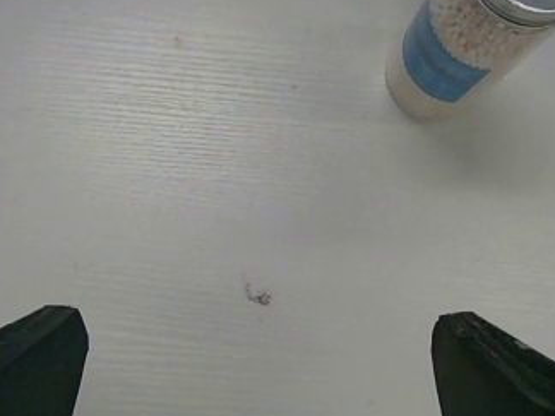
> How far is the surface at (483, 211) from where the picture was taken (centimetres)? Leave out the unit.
40.9
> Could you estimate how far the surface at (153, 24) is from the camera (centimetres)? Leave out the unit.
41.1
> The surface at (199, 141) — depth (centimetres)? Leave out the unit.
40.1
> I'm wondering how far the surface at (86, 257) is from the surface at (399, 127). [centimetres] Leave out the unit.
20.3
